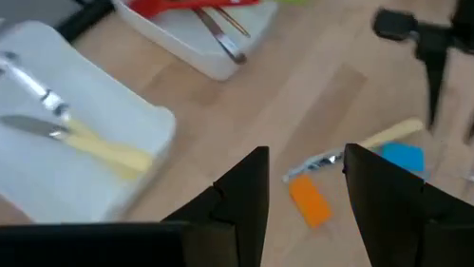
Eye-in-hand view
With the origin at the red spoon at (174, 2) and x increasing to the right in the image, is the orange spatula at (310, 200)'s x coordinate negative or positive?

Positive

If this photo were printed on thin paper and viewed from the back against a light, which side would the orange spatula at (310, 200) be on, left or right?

Left

